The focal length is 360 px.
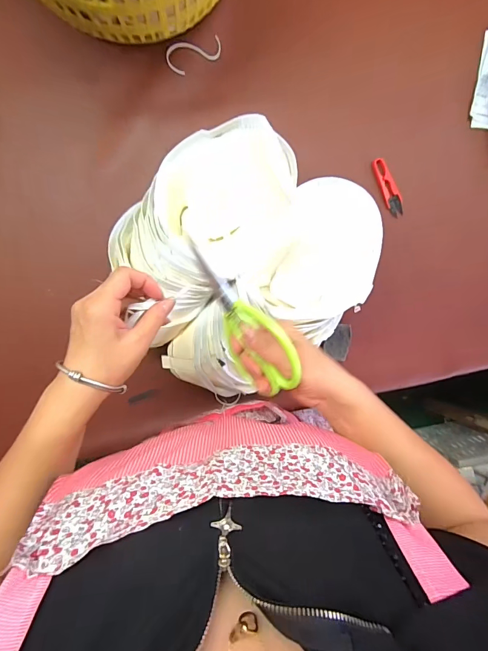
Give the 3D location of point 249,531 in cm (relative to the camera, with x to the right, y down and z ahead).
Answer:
(0.3, 12.7, 22.0)

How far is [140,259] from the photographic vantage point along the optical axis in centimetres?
48.1

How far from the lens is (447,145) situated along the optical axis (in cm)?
58.7

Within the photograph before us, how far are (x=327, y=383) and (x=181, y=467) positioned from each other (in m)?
0.17

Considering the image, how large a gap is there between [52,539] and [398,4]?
83.6 centimetres

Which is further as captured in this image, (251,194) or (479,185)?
(479,185)

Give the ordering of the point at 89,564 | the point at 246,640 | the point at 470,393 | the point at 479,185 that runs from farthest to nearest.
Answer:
1. the point at 470,393
2. the point at 479,185
3. the point at 89,564
4. the point at 246,640

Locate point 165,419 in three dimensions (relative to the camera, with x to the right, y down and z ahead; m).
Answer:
(-0.149, 0.179, 0.676)

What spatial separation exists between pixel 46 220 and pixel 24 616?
0.60 metres

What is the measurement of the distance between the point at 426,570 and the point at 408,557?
1.1 centimetres

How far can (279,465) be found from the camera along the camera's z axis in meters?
0.27

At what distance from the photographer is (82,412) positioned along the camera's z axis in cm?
33.2

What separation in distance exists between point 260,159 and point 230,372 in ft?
0.94

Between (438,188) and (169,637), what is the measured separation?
670 mm

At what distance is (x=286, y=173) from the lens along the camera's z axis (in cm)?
44.9

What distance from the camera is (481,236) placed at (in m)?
0.60

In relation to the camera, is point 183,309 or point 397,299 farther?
point 397,299

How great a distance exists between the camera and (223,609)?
18.8 centimetres

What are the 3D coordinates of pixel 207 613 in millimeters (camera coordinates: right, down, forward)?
(-19, 147, 182)

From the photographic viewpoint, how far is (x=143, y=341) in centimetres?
34.9

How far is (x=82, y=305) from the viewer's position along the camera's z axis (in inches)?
12.91

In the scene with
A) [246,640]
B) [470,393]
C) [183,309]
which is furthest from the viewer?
[470,393]

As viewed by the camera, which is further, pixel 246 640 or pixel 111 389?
pixel 111 389
